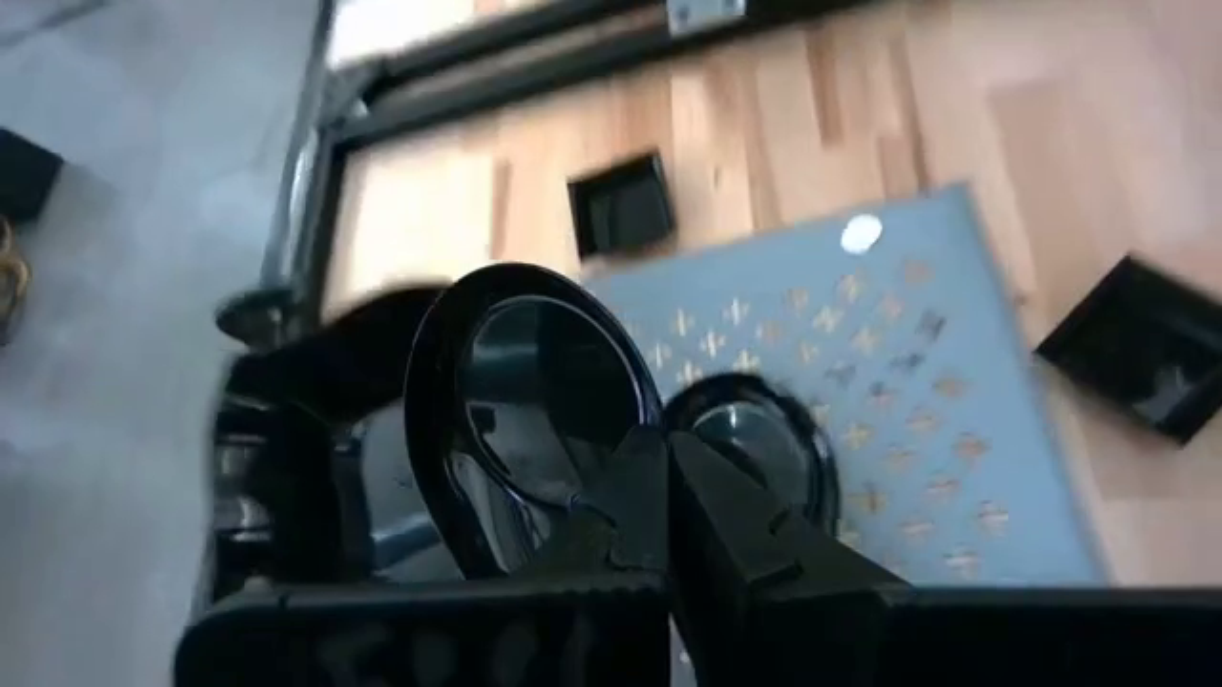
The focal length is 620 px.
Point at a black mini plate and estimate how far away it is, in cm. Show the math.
Location: (1135, 344)
Edge pixels: (1113, 402), (1185, 285)
Span in pixels = √((1185 − 1113)² + (402 − 285)²) = 137 px
Actual span ≈ 5.9 cm
Distance from the camera = focal length × actual span ÷ span in pixels = 620 × 5.9 ÷ 137 = 26.7 cm
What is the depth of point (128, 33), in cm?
271.7
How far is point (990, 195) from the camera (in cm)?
31.6
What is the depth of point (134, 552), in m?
1.65
